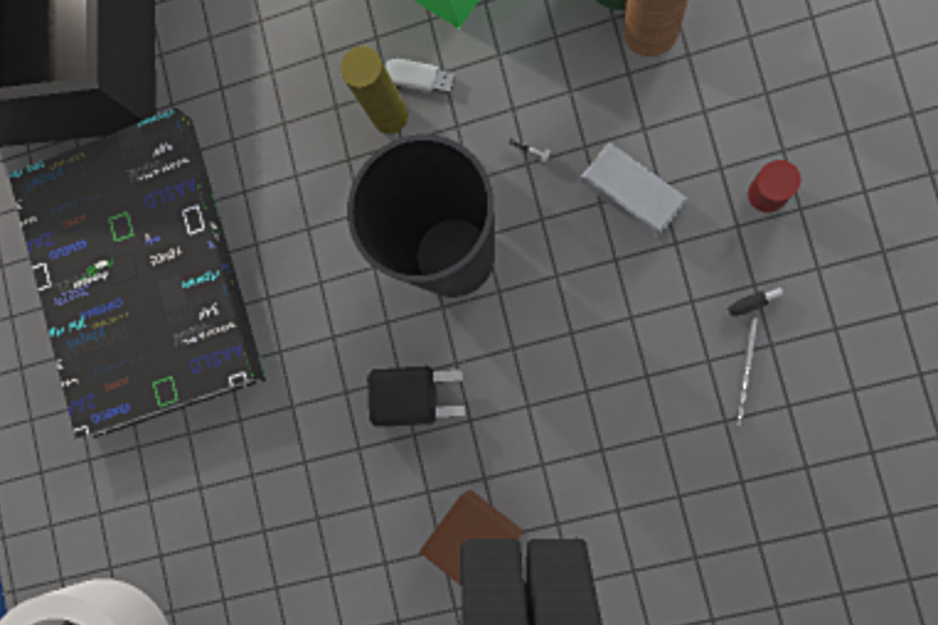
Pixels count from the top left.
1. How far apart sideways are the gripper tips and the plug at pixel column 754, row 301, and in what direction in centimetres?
16.4 cm right, more or less.
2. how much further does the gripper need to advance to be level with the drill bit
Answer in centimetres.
About 29.2 cm.
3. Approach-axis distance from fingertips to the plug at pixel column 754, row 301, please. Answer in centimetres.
That'd be 30.8 cm.
